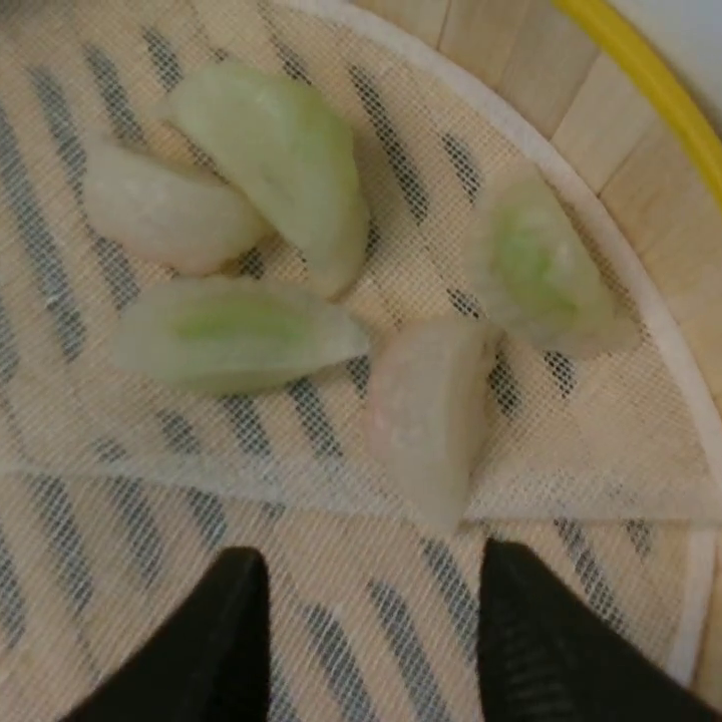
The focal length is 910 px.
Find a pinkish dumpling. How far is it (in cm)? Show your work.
Position in the image: (427, 414)
Edge pixels: (415, 521), (440, 316)
Size in the image = sqrt((440 - 415)^2 + (521 - 316)^2) = 207 px
True size: about 4.6 cm
Distance from the camera = focal length * true size / size in the image = 910 * 4.6 / 207 = 20.2 cm
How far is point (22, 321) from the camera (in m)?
0.20
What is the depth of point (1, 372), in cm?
20.2
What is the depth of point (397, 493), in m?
0.20
